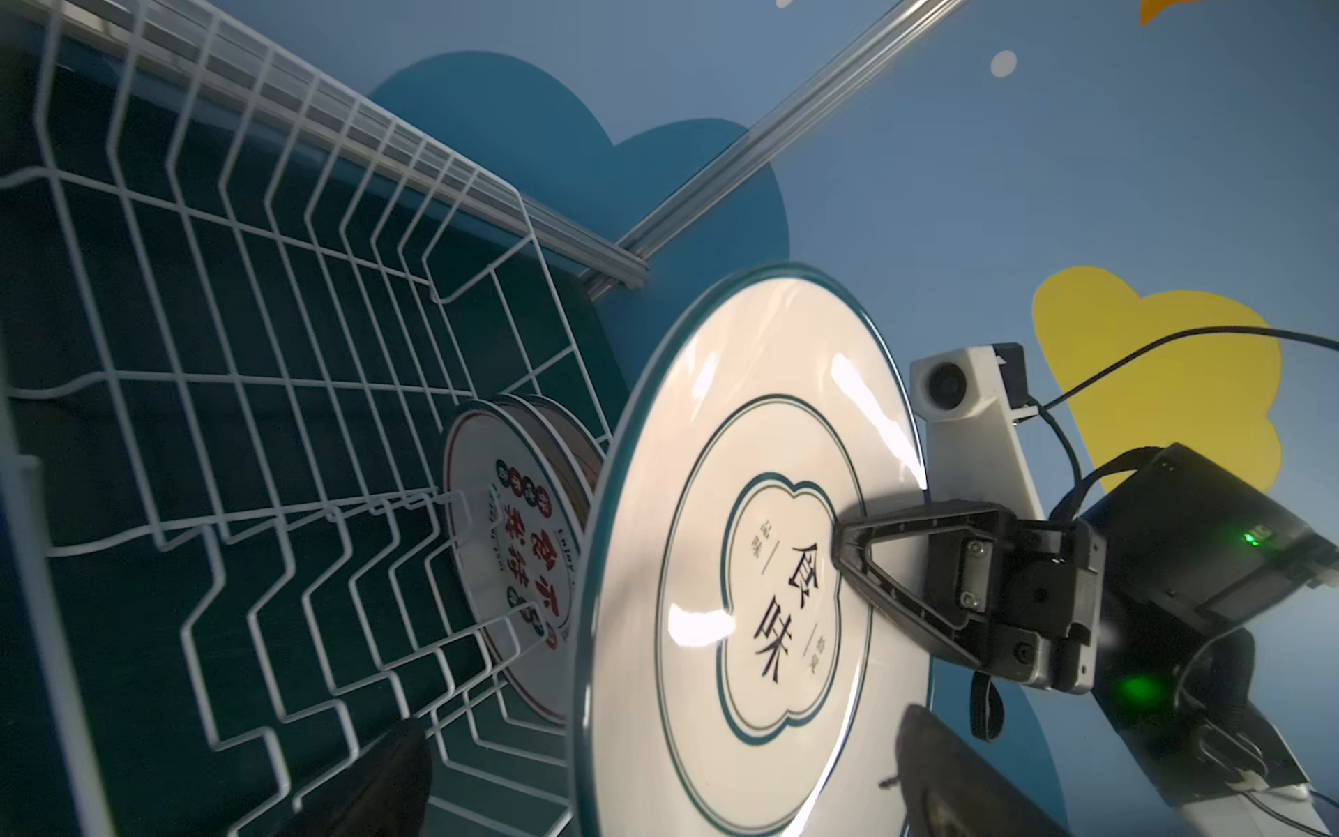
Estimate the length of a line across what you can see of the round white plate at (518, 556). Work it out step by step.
Real size ≈ 20.2 cm
Edge pixels: (489, 404), (552, 720)
Size in the image = sqrt((552 - 489)^2 + (720 - 404)^2) = 322 px
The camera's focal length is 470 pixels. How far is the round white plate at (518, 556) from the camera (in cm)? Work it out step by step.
Depth = focal length * real size / size in the image = 470 * 20.2 / 322 = 29.5 cm
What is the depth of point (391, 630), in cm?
30.9
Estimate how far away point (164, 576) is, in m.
0.230
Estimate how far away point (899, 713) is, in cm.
19.8
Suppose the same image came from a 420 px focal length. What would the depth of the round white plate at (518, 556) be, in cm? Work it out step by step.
Depth = focal length * real size / size in the image = 420 * 20.2 / 322 = 26.3 cm
